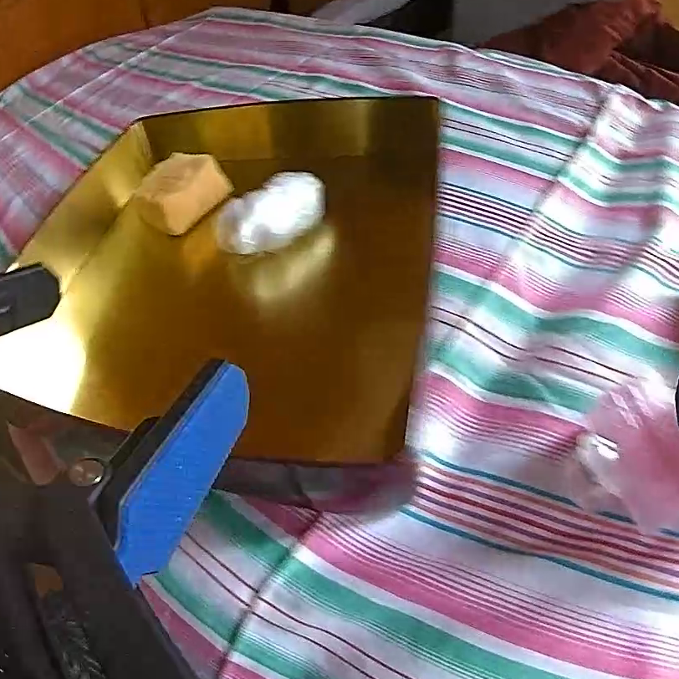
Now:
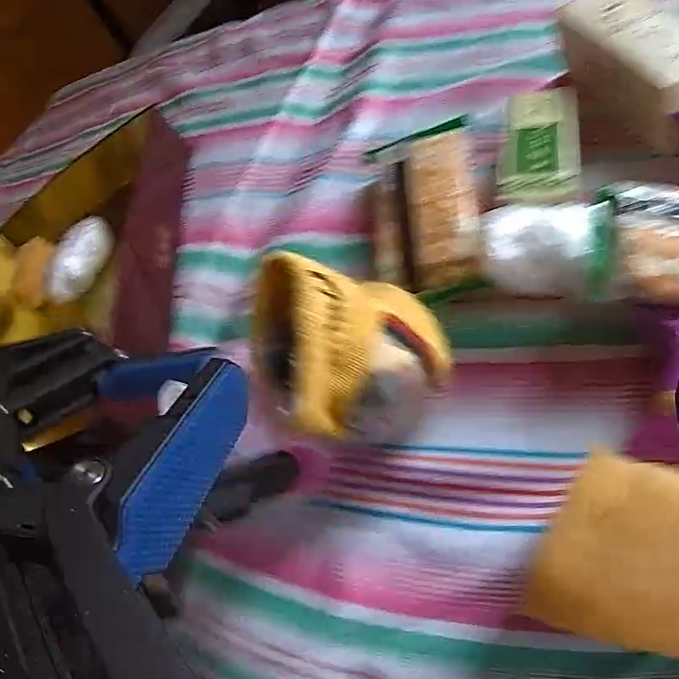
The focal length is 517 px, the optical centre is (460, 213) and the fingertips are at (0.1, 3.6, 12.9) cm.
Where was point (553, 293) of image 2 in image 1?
out of view
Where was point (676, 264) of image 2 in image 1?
out of view
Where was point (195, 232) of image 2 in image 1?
[463, 258]
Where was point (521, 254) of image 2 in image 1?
out of view
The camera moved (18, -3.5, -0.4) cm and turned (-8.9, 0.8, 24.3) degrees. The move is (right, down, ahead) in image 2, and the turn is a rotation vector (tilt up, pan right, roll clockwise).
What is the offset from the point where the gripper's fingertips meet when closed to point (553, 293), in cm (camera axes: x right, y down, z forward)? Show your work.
Match in image 1: out of view, so can't triangulate
Depth by eye: about 19.6 cm
Right of the camera = (x - centre x) * depth / focal length = (553 - 460) * 19.6 / 517 = 3.5 cm
Down from the camera = (y - centre y) * depth / focal length = (293 - 213) * 19.6 / 517 = 3.0 cm
Offset = (right, down, depth) - fingertips = (3.5, 3.0, 19.6) - (0.1, 3.6, 12.9) = (3.4, -0.6, 6.7) cm
Between the fingers? no
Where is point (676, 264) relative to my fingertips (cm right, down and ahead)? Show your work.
Match in image 1: out of view, so can't triangulate
Depth by eye: about 17.9 cm
Right of the camera: about 8.0 cm
Down from the camera: about 1.9 cm
Offset = (right, down, depth) - fingertips = (8.0, 1.9, 17.9) - (0.1, 3.6, 12.9) = (7.9, -1.7, 5.0) cm
Between the fingers? no
